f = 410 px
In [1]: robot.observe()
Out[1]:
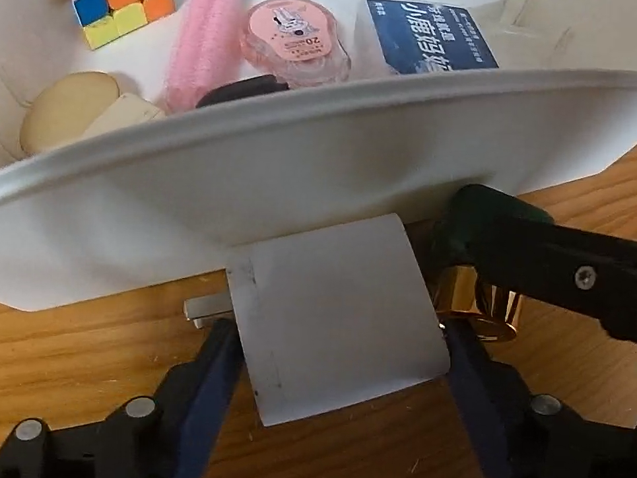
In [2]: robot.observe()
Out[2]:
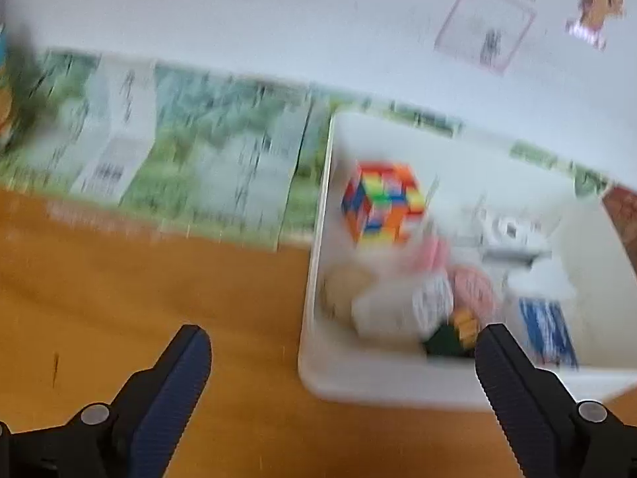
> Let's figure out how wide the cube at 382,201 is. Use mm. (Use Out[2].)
80 mm
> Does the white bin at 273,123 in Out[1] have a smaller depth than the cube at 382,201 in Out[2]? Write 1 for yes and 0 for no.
1
